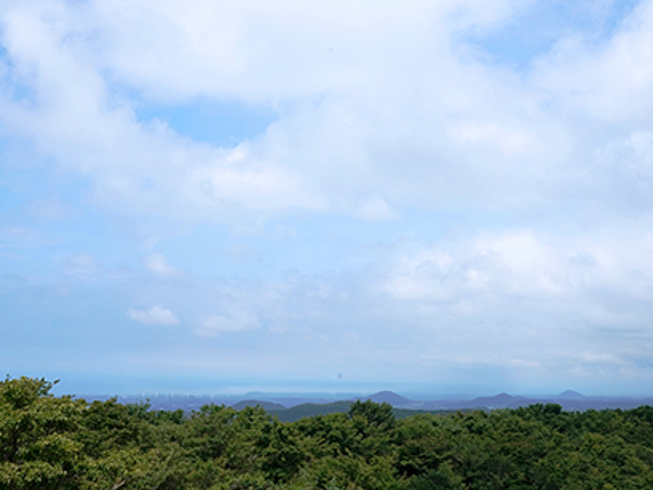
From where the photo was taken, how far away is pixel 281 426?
3721 cm

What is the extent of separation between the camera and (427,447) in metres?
45.8

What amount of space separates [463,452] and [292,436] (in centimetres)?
1726

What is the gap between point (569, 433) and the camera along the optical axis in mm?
63372

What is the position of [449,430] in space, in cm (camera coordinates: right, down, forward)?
(1141, 1773, 5546)

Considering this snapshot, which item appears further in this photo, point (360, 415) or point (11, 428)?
point (360, 415)

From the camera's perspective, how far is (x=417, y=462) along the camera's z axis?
44701mm

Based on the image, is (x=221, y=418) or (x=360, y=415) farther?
(x=360, y=415)

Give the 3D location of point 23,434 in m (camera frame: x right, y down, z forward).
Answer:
(-5.34, 3.35, 9.45)

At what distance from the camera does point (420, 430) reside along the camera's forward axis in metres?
51.8

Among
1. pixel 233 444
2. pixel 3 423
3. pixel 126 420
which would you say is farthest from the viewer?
pixel 233 444

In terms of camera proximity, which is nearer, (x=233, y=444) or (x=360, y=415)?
(x=233, y=444)

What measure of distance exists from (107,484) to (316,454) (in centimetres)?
2997

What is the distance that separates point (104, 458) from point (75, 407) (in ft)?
3.73

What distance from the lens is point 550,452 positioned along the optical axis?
51.5 meters

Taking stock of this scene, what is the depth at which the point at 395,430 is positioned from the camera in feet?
169

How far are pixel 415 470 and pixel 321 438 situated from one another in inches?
330

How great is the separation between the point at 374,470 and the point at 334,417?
15.9 m

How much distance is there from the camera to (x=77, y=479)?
9.84 metres

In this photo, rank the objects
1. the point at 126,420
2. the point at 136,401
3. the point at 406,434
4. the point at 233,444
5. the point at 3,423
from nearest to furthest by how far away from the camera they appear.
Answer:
the point at 3,423
the point at 126,420
the point at 233,444
the point at 136,401
the point at 406,434

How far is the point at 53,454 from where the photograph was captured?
935 cm

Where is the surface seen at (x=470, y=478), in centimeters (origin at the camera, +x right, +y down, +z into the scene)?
(1111, 1852, 4634)

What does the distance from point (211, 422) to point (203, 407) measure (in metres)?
2.76
